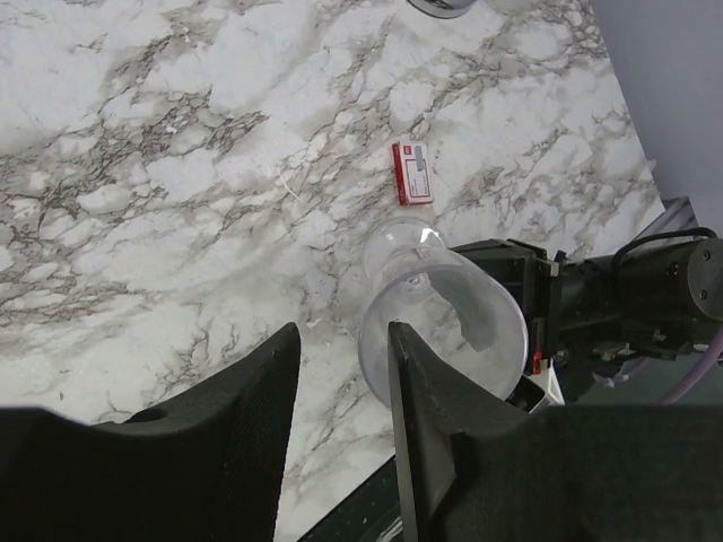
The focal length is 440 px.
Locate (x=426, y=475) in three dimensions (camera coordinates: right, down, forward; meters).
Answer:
(0.010, 0.033, 0.073)

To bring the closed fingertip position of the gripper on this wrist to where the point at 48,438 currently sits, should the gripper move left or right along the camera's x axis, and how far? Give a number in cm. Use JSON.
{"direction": "left", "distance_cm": 1.8}

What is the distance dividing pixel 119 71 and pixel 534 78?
508 millimetres

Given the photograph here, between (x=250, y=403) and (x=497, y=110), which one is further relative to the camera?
(x=497, y=110)

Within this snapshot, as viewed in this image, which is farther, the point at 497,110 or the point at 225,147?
the point at 497,110

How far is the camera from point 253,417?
0.280 feet

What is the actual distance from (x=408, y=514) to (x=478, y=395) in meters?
0.037

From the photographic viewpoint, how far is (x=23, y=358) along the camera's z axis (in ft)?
1.118

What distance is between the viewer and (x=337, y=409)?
0.459 meters

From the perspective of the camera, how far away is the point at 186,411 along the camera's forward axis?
0.247 ft

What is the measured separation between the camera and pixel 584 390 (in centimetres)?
62.5

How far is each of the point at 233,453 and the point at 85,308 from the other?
0.355 m

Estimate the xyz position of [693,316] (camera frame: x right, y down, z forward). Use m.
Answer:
(0.226, 0.027, 0.302)

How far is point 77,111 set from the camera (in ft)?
1.186

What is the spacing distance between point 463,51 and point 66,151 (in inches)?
17.70

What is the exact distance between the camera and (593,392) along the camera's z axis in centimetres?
63.4

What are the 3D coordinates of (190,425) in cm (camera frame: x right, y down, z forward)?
(-2.6, 2.2, 6.6)

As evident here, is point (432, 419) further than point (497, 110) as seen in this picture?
No

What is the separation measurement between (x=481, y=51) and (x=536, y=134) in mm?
132

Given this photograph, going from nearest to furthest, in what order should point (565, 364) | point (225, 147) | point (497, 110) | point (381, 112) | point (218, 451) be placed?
point (218, 451) → point (225, 147) → point (381, 112) → point (497, 110) → point (565, 364)

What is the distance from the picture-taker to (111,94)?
0.373 metres

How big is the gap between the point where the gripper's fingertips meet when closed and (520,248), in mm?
228

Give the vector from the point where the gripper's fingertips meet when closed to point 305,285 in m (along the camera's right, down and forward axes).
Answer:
(-0.053, -0.010, 0.298)

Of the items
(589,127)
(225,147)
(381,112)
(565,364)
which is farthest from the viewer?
(589,127)

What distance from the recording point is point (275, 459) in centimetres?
10.8

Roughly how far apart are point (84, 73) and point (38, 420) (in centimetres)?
43.0

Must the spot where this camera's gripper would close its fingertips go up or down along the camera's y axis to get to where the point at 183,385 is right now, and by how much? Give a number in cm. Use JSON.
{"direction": "down", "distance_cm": 7.8}
